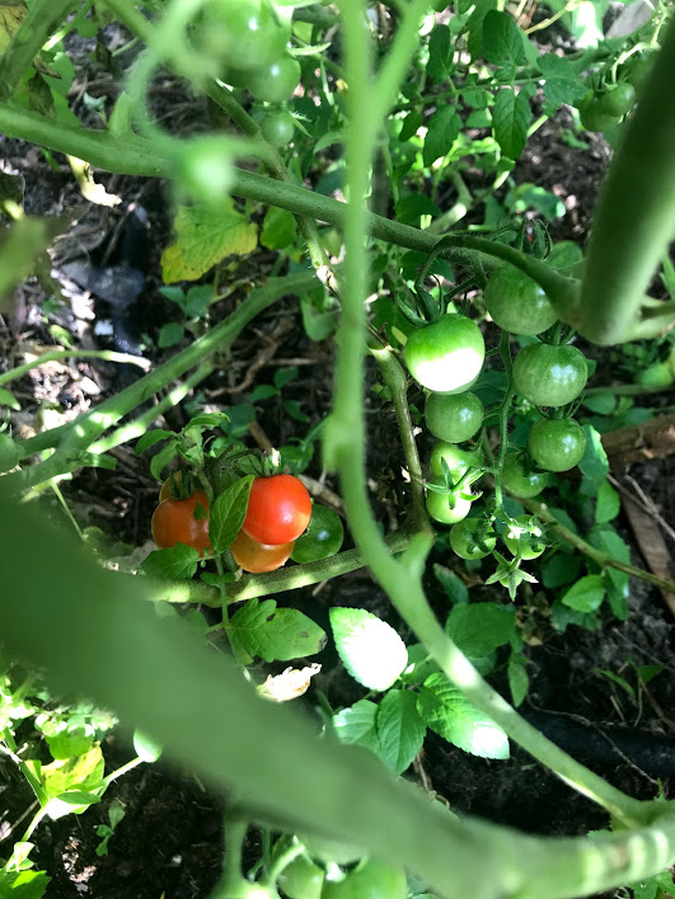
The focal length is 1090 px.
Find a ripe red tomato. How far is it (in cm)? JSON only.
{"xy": [277, 509], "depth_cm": 39.3}
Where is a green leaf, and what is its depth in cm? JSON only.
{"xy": [273, 632], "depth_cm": 35.8}
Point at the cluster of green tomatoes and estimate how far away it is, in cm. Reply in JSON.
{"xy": [465, 413], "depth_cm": 35.1}
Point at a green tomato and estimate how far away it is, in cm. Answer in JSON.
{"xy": [446, 354], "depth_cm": 32.5}
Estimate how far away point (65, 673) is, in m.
0.175
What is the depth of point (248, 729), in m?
0.185
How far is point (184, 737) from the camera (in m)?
0.180
